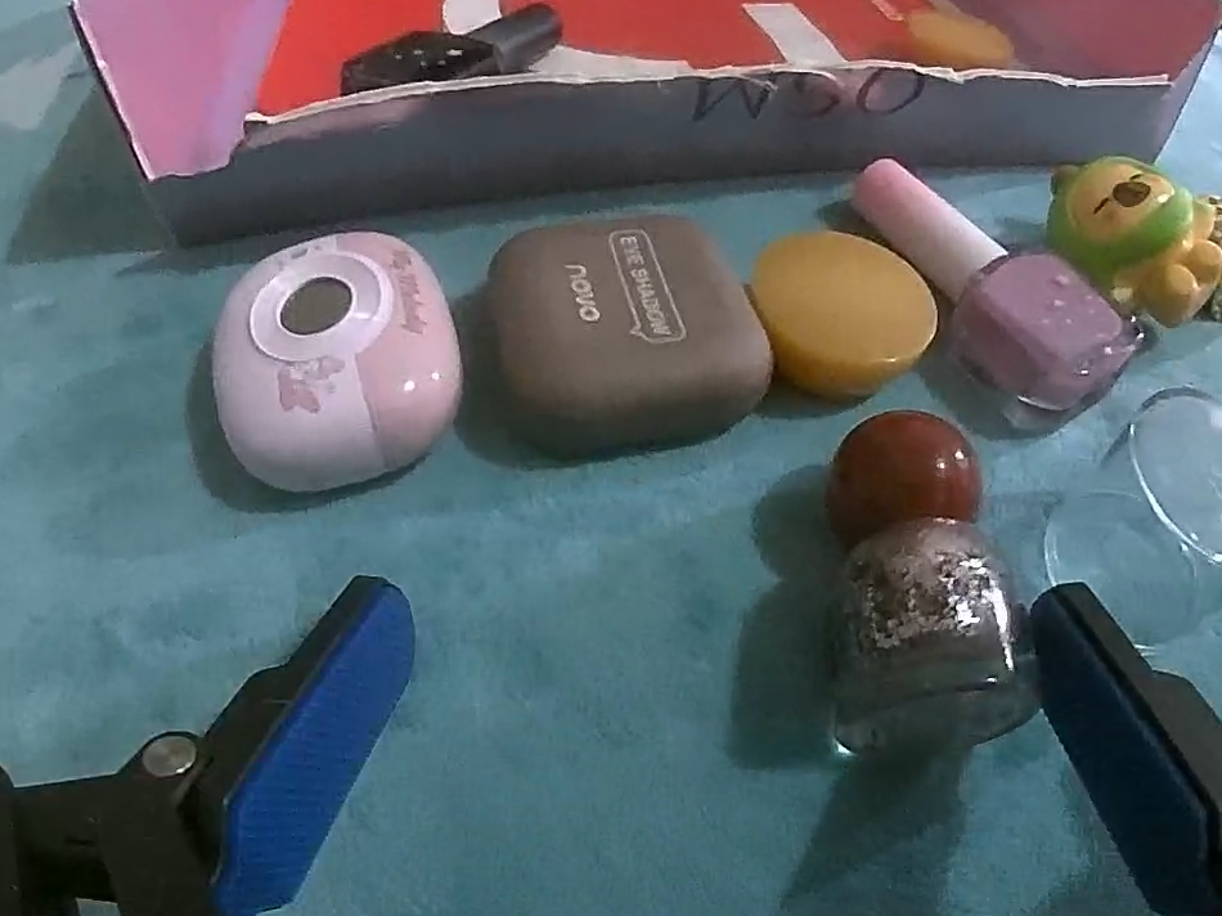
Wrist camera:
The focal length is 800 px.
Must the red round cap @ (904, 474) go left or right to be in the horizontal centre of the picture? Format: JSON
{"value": "left"}
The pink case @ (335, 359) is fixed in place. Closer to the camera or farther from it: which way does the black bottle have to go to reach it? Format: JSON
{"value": "closer"}
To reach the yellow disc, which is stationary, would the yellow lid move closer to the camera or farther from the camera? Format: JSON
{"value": "farther"}
